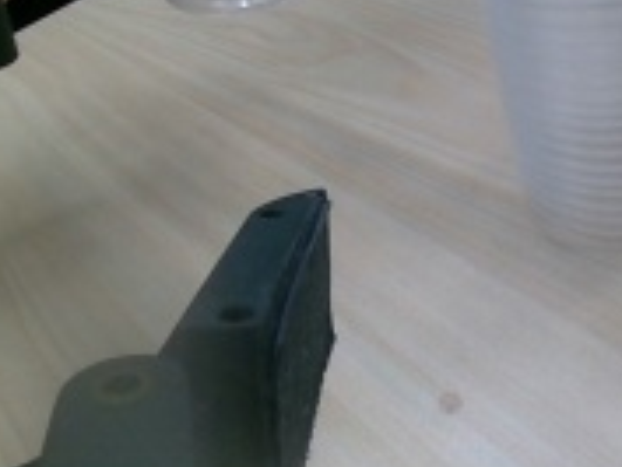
Is it more than 30 cm from the camera to the spot at pixel [107, 33]?
Yes
The spot at pixel [469, 275] and the spot at pixel [131, 293]: which one is nearer to the camera?
The spot at pixel [469, 275]
Please tell me the depth of the spot at pixel [412, 338] as seen from the camera. Roughly is fine.
22 cm
What is the Euclidean distance between the spot at pixel [279, 40] and the spot at pixel [107, 33]? Roughly is fine.
13 cm
How much farther from the viewer is the spot at pixel [279, 40] than the spot at pixel [419, 433]? Roughly is fine.
18 cm
